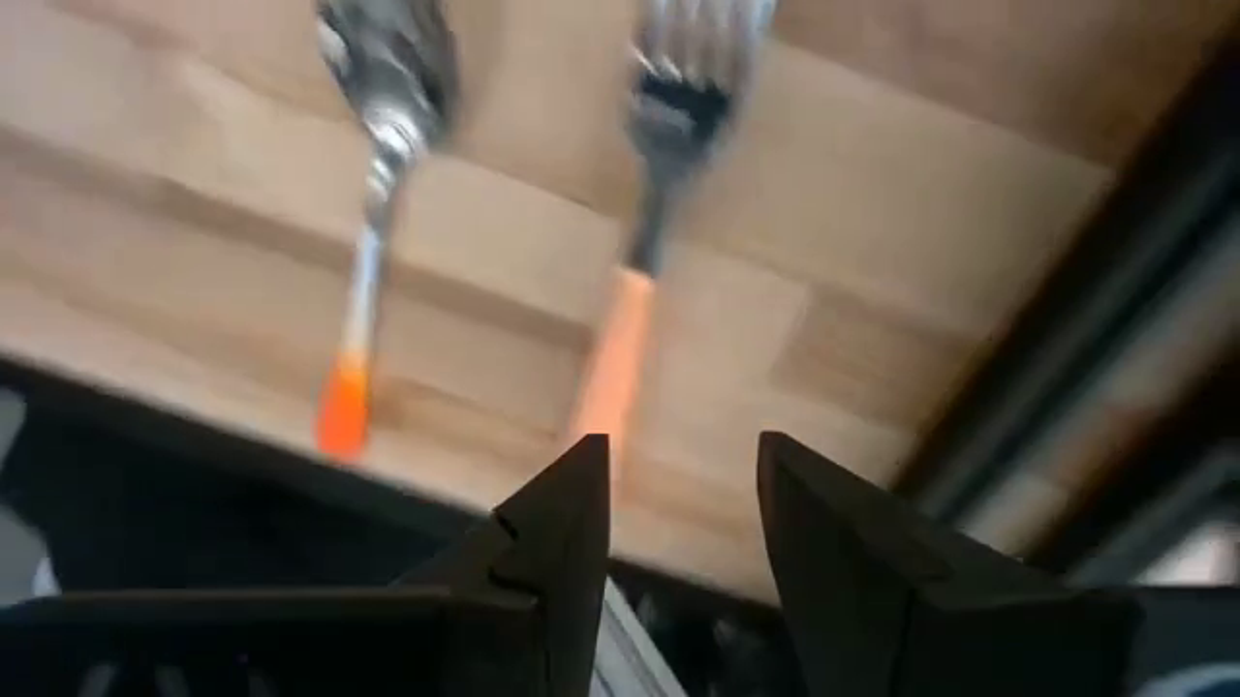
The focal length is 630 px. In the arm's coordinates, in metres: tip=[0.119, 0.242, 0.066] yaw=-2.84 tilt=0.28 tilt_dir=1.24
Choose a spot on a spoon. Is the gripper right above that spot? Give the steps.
Spoon: pixel (380, 117)
Spot straight below the gripper: (719, 259)
Gap right in the picture: about -0.092 m
Gap up in the picture: about 0.036 m
Picture right, in the arm's axes = (cos(yaw), sin(yaw)) = (cos(-2.84), sin(-2.84)) = (-0.955, -0.297)
Picture up, in the arm's axes = (-sin(yaw), cos(yaw)) = (0.297, -0.955)
Move = gap right * picture right + gap up * picture up = -0.092 * (-0.955, -0.297) + 0.036 * (0.297, -0.955) = (0.099, -0.007) m
Goal = tip + move = (0.119, 0.242) + (0.099, -0.007) = (0.218, 0.235) m
Distance to move = sqrt(0.099^2 + (-0.007)^2) = 0.099 m
Lined up (within 0.02 m)? 0.099 >= 0.02, so no
